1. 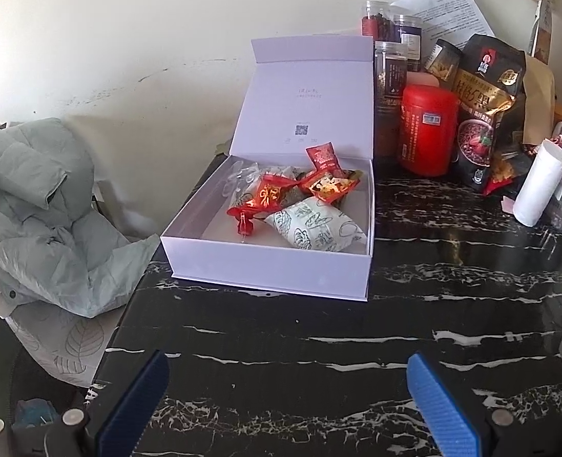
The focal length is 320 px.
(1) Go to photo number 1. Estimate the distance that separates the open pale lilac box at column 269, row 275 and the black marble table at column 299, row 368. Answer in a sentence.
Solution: The 3D distance between the open pale lilac box at column 269, row 275 and the black marble table at column 299, row 368 comes to 4.0 inches.
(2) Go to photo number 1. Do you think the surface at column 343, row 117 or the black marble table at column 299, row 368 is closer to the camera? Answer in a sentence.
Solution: Of the surface at column 343, row 117 and the black marble table at column 299, row 368, the camera is closer to the black marble table at column 299, row 368.
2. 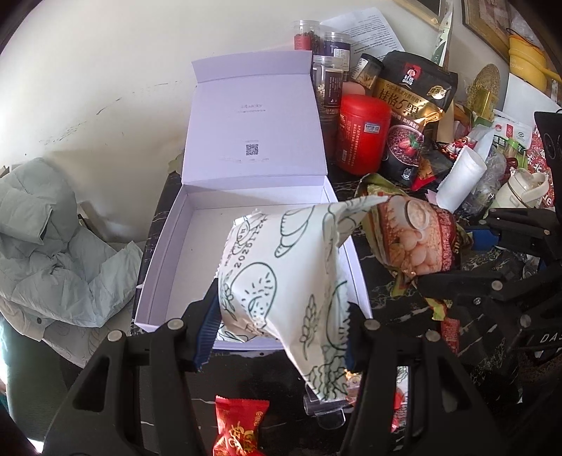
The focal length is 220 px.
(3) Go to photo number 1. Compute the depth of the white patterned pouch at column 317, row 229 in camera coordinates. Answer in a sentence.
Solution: The camera is separated from the white patterned pouch at column 317, row 229 by 13.1 inches.
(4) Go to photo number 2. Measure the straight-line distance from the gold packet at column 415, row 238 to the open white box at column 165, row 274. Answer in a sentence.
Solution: Going straight from the gold packet at column 415, row 238 to the open white box at column 165, row 274 covers 10.1 inches.
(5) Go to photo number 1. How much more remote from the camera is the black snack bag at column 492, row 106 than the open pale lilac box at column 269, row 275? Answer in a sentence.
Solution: Seen from the camera, the black snack bag at column 492, row 106 lies further off than the open pale lilac box at column 269, row 275 by about 3.6 inches.
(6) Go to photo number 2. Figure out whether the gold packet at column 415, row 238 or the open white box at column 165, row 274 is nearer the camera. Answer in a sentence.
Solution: In the depth comparison of the open white box at column 165, row 274 and the gold packet at column 415, row 238, the closer one is the gold packet.
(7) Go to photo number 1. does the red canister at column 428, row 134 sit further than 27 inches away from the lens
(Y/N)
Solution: N
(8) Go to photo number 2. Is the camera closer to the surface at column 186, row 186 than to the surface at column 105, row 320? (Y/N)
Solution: Y
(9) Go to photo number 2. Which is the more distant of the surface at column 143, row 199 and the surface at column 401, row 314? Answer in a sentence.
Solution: Between the surface at column 143, row 199 and the surface at column 401, row 314, the object deeper in the scene is the surface at column 143, row 199.
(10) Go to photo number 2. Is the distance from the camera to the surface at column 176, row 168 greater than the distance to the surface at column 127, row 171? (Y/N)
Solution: N
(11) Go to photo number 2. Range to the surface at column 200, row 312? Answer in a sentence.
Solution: The surface at column 200, row 312 sits 3.2 inches from the camera.
